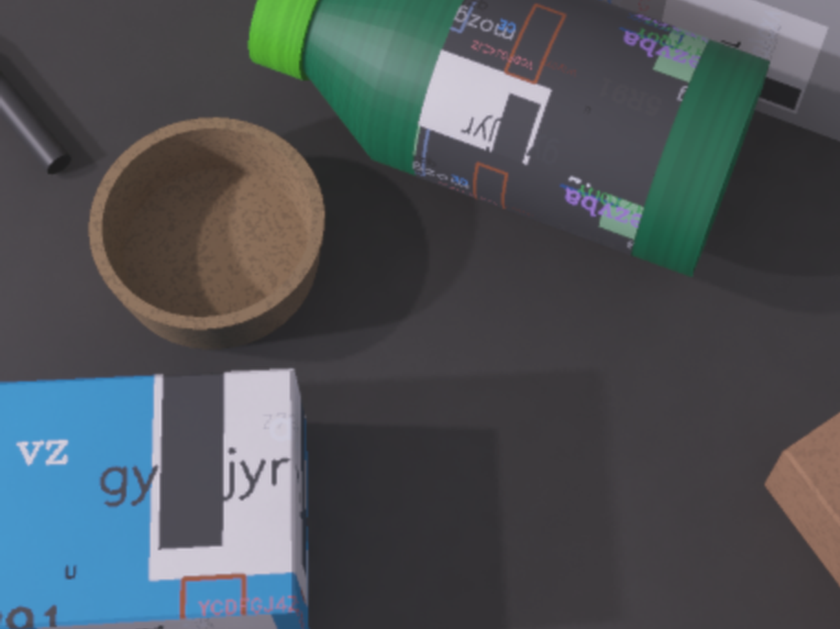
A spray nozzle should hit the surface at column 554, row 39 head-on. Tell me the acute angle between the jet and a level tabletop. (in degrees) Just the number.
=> 86
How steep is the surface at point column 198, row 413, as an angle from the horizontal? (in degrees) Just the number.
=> 0
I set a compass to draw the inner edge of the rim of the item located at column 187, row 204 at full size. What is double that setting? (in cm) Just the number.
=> 5
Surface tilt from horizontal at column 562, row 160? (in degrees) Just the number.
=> 52
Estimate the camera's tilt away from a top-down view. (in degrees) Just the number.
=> 21
